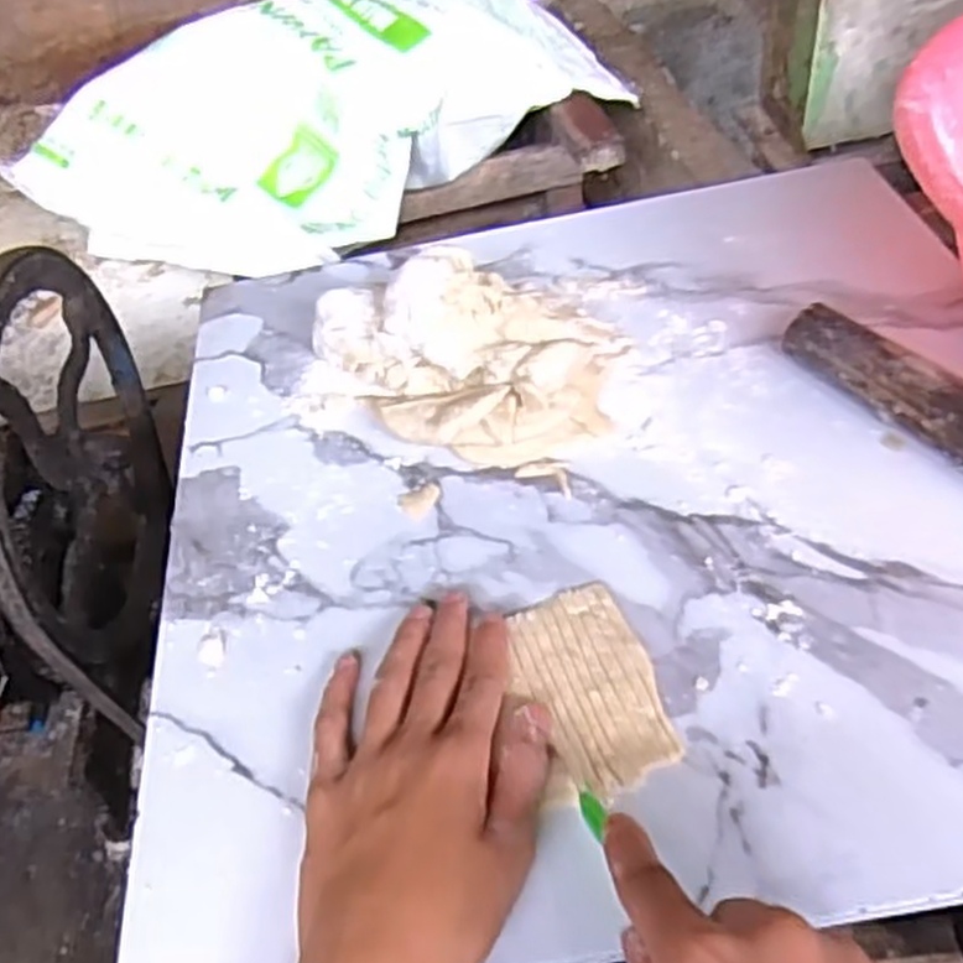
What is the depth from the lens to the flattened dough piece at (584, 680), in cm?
42.2
